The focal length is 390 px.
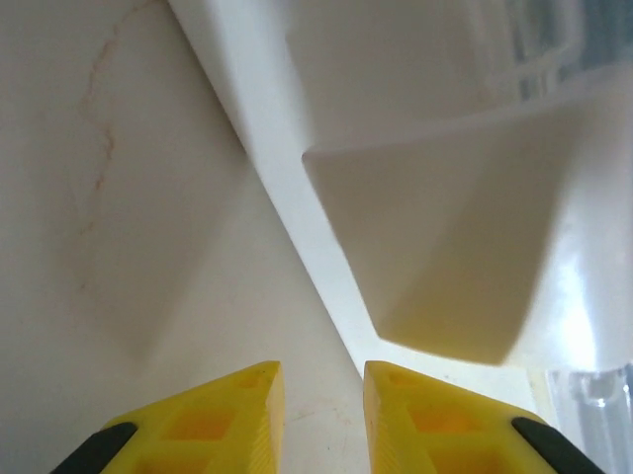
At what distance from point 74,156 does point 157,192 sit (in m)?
0.018

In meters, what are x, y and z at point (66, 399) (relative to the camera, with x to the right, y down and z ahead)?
(-0.049, 0.032, 0.075)

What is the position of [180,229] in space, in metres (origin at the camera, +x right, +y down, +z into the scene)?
(-0.033, -0.002, 0.095)

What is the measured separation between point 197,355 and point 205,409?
0.027m

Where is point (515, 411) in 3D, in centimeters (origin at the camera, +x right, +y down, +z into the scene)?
(3.4, 3.0, 6.6)

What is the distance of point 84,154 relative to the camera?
0.259 ft

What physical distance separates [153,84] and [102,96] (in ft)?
0.042

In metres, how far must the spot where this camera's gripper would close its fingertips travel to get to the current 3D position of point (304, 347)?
0.033

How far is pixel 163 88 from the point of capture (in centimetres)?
9.2

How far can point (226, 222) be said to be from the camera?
0.344ft

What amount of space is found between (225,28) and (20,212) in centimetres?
6.0

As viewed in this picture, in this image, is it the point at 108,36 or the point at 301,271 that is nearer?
the point at 108,36

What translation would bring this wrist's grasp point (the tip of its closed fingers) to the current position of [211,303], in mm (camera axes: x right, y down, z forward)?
(-29, -17, 7)

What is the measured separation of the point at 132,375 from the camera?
0.084m

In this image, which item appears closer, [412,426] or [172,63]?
[412,426]

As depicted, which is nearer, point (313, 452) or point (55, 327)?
point (55, 327)

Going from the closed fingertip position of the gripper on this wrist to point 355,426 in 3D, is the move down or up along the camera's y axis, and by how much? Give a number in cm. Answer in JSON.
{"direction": "down", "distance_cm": 3.6}

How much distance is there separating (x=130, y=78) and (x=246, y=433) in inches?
3.05

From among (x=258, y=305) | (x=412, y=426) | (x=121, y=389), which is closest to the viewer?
(x=412, y=426)

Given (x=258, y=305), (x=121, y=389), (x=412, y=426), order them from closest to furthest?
(x=412, y=426) < (x=121, y=389) < (x=258, y=305)

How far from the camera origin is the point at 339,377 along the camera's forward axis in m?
0.139

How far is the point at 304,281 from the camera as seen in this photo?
127mm

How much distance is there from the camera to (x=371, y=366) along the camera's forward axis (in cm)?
8.6

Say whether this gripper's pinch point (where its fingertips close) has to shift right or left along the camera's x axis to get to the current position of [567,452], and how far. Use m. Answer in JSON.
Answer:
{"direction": "right", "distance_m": 0.034}

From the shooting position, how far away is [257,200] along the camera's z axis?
11.3 cm

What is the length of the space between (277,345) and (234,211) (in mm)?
42

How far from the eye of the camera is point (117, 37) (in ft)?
0.278
